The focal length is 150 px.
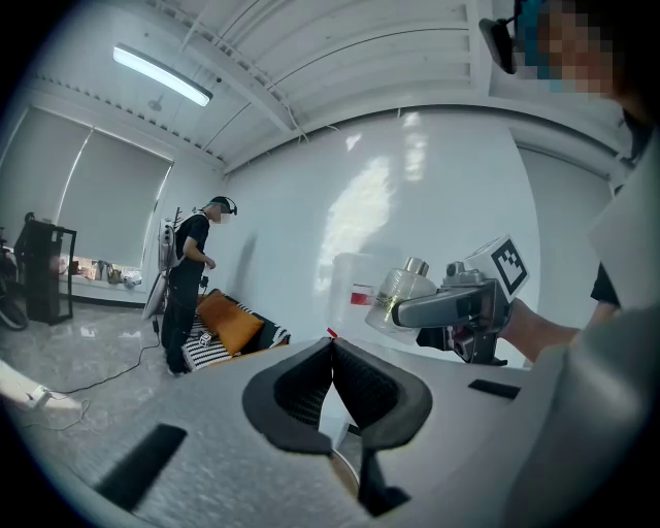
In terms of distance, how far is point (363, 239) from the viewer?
1.060 metres

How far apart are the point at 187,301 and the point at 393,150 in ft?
6.907

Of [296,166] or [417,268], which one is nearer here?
[417,268]

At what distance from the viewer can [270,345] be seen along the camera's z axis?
1.158 metres

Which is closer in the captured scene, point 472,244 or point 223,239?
point 472,244

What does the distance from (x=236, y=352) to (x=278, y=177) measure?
188.3 cm

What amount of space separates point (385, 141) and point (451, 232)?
943 mm

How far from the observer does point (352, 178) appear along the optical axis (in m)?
1.190

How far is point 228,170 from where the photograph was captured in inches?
96.21

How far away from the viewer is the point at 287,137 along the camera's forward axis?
1578 mm

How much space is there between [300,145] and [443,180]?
5.363 ft

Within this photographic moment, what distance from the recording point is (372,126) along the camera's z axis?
1.181 meters

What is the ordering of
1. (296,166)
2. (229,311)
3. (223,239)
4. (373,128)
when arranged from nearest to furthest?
(373,128) < (229,311) < (296,166) < (223,239)

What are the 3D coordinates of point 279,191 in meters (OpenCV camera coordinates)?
(-0.552, -0.793, 1.629)

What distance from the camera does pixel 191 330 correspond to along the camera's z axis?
42.78 inches

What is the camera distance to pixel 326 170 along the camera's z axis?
1345 millimetres

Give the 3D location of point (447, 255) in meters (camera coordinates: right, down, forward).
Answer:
(0.694, -0.035, 0.782)

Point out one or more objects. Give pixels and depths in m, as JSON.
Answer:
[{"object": "person", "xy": [189, 278], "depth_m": 1.034}, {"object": "container", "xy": [404, 292], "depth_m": 0.156}]
